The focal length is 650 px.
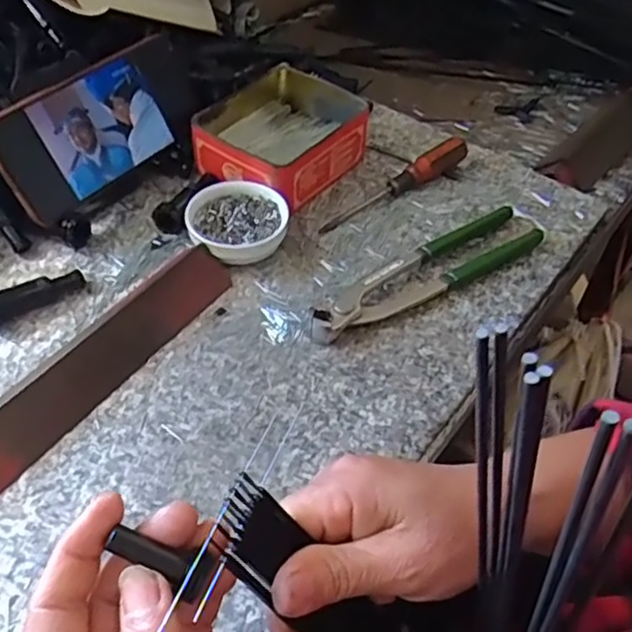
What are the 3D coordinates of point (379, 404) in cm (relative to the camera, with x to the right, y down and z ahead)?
(3.9, 5.4, 40.2)

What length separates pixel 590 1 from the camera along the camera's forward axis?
27.67 inches

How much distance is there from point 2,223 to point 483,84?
1.647 feet

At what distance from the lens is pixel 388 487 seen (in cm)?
26.6

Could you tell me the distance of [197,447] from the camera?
1.231 feet

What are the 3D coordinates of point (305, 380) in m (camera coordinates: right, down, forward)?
(-0.006, 0.041, 0.410)

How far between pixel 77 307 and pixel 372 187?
252 millimetres

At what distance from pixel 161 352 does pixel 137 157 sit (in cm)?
17.5

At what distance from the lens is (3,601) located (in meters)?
0.32

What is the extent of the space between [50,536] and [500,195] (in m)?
0.42

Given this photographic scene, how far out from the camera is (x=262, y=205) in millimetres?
488

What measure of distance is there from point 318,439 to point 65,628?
18.6cm

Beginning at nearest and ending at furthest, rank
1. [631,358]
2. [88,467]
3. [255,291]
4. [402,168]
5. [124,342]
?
1. [88,467]
2. [124,342]
3. [255,291]
4. [402,168]
5. [631,358]

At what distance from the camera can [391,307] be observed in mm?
447

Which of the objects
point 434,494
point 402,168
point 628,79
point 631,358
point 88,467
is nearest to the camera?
point 434,494

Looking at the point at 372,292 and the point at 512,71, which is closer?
the point at 372,292

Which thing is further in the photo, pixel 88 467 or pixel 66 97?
pixel 66 97

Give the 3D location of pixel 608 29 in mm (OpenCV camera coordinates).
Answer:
(308, -302, 688)

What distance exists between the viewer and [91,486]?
35.6cm

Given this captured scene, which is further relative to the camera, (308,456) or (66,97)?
(66,97)

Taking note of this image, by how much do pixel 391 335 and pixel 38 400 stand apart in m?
0.22

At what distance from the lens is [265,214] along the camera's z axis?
0.48 m

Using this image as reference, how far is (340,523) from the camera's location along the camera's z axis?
0.864 ft
